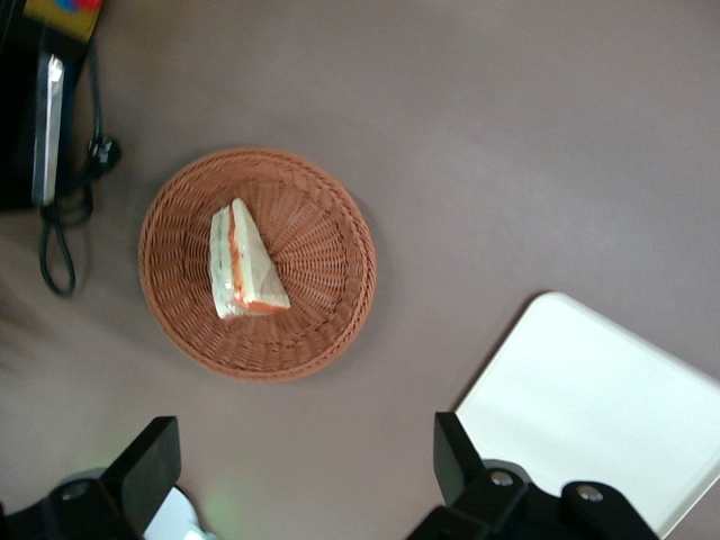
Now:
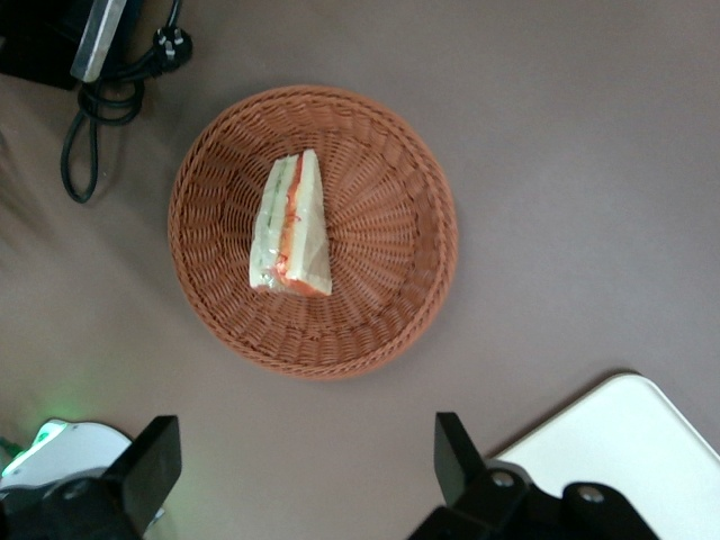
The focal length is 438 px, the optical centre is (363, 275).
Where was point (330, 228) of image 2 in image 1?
[272, 255]
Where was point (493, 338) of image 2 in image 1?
[430, 300]
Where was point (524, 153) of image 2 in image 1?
[403, 150]
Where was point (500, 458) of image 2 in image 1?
[470, 395]
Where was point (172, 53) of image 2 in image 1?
[106, 156]
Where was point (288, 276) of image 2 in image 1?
[245, 300]
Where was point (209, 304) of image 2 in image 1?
[196, 345]
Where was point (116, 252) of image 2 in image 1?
[108, 329]
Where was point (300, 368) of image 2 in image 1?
[284, 372]
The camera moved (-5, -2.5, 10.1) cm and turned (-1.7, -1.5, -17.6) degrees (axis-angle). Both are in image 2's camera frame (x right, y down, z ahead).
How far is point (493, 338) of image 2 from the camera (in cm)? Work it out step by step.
Match in image 1: (430, 300)
Lens distortion: small
Without the rotation = (430, 300) rotated by (1.7, 1.5, 17.6) degrees = (433, 308)
Parallax in x = 433 − 493 = -60 px
Pixels from centre = 433 − 363 = 70 px
Depth = (focal length × move right − pixels from centre × move ahead) ÷ parallax = (438 × (-5) − 70 × 10.1) ÷ (-60) = (-2190 − 707) ÷ (-60) = -2897 ÷ (-60) = 48.3 cm
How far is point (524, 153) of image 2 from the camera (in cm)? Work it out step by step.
Match in image 1: (403, 150)
Lens distortion: small
Without the rotation = (403, 150) rotated by (1.7, 1.5, 17.6) degrees = (453, 156)
Parallax in x = 453 − 524 = -71 px
Pixels from centre = 453 − 363 = 90 px
Depth = (focal length × move right − pixels from centre × move ahead) ÷ parallax = (438 × (-5) − 90 × 10.1) ÷ (-71) = (-2190 − 909) ÷ (-71) = -3099 ÷ (-71) = 43.6 cm
